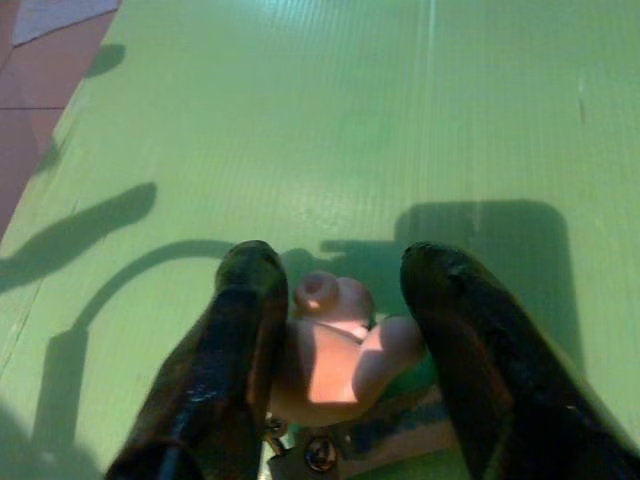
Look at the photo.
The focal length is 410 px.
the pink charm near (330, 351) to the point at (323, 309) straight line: 12 millimeters
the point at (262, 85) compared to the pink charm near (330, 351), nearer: The pink charm near (330, 351)
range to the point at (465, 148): 128 millimeters
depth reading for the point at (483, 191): 121 millimeters
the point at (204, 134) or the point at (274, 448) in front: The point at (274, 448)
